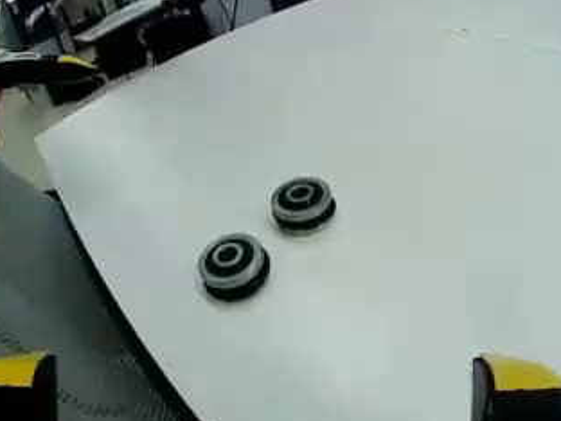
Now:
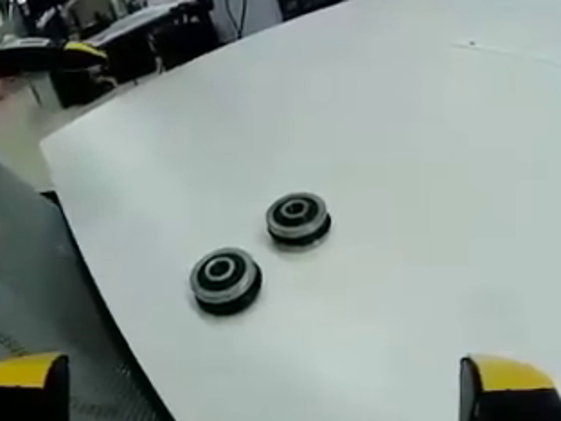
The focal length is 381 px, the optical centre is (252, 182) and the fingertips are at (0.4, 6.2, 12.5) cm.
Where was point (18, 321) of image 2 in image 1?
[21, 318]
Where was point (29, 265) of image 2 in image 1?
[31, 263]
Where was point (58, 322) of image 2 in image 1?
[62, 318]
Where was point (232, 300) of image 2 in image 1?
[239, 286]
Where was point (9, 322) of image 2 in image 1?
[11, 320]
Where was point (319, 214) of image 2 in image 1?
[323, 199]
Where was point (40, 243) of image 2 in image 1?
[42, 241]
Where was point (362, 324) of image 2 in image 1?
[370, 308]
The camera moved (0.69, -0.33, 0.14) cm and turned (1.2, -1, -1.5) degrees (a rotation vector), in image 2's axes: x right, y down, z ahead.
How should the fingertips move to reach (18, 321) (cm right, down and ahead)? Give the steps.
Same point in image 1: (21, 318)
Lens distortion: too large to triangulate
Depth ≈ 19.5 cm
Right of the camera ≈ -14.7 cm
Down from the camera ≈ 8.7 cm
Offset = (right, down, depth) - fingertips = (-14.7, 8.7, 19.5) - (0.4, 6.2, 12.5) = (-15.1, 2.5, 7.0) cm
Would the fingertips close on that exact spot? no
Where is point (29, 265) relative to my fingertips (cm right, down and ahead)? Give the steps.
Same point in image 1: (31, 263)
Lens distortion: too large to triangulate
Depth ≈ 26.1 cm
Right of the camera ≈ -17.8 cm
Down from the camera ≈ 6.6 cm
Offset = (right, down, depth) - fingertips = (-17.8, 6.6, 26.1) - (0.4, 6.2, 12.5) = (-18.2, 0.4, 13.6) cm
Would the fingertips close on that exact spot? no
